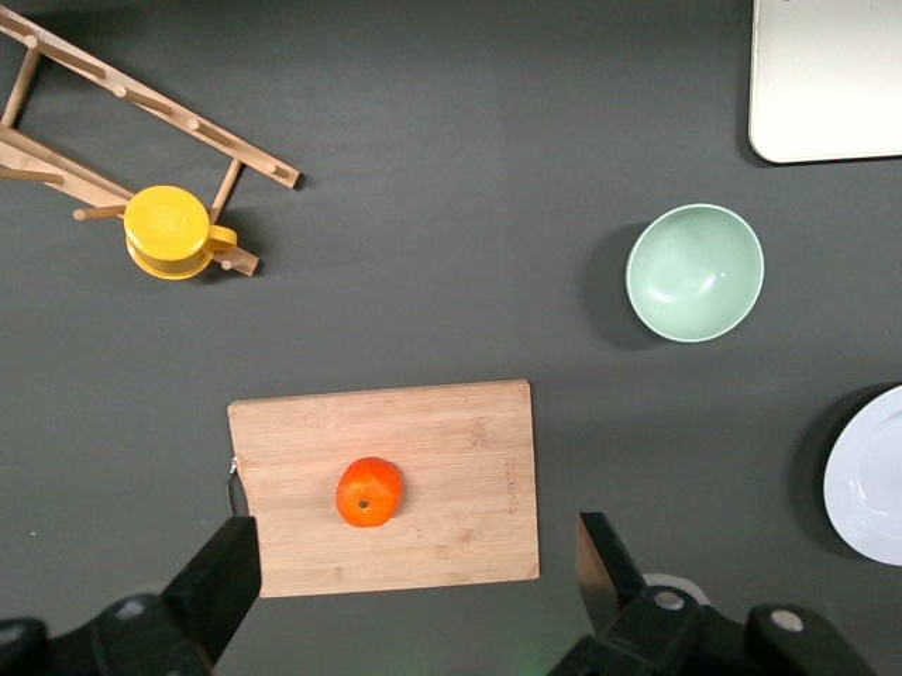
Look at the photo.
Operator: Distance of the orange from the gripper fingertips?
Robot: ~0.412 metres
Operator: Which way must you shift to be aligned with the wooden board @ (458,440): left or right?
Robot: right
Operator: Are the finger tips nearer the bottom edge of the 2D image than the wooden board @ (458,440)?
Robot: yes
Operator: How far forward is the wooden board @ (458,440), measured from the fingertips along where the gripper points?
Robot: ~0.433 metres
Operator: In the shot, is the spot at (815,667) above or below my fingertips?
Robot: below
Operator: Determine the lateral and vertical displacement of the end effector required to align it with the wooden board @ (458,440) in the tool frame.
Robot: right by 0.013 metres / down by 0.082 metres
